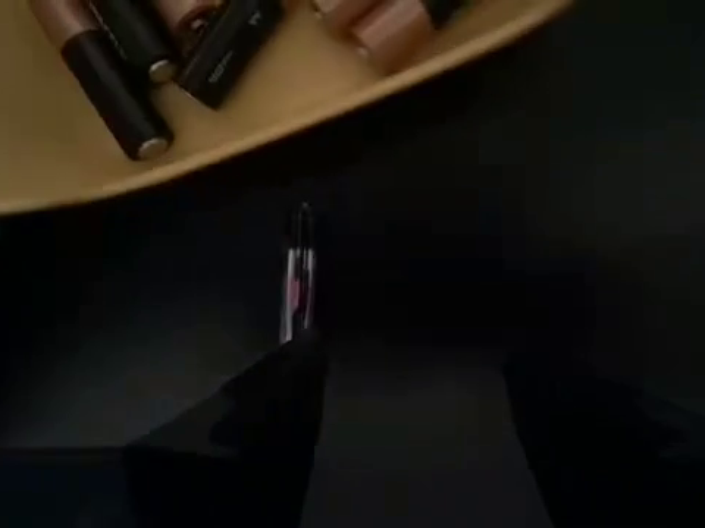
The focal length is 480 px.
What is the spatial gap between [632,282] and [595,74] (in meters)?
0.059

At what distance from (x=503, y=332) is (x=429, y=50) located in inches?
3.14

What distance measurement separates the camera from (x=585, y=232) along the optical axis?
13.2cm

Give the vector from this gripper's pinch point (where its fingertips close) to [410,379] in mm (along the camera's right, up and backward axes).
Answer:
(4, -14, -32)

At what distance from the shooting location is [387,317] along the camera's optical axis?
0.141 meters

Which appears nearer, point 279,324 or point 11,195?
point 11,195

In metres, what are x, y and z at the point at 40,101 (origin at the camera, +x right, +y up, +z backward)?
(-0.077, 0.040, -0.119)

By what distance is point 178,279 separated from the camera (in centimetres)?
14.8

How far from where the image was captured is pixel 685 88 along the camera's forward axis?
12.5 centimetres

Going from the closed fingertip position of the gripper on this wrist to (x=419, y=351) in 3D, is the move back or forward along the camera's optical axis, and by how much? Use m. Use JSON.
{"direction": "forward", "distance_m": 0.031}

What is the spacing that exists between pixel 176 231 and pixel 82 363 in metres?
0.054

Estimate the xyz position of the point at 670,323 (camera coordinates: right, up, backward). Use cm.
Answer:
(9.0, -1.7, -13.1)

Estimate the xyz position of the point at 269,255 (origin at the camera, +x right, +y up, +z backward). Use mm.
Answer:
(-25, 2, -143)

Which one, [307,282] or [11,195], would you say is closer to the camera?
[11,195]

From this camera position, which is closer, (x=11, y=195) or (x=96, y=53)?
(x=11, y=195)

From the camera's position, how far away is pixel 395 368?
0.465ft

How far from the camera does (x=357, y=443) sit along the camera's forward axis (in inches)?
5.71

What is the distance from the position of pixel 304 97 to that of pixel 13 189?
0.071 metres

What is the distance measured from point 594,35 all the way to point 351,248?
8.8 centimetres

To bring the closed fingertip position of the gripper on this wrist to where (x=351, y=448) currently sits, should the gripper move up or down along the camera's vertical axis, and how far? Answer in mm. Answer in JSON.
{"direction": "down", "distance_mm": 37}

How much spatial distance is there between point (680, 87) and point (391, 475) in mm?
138

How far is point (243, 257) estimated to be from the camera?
14.4 centimetres

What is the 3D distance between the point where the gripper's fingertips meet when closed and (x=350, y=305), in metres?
0.036

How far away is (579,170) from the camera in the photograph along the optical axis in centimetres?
13.1

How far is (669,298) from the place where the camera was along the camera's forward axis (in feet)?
0.428
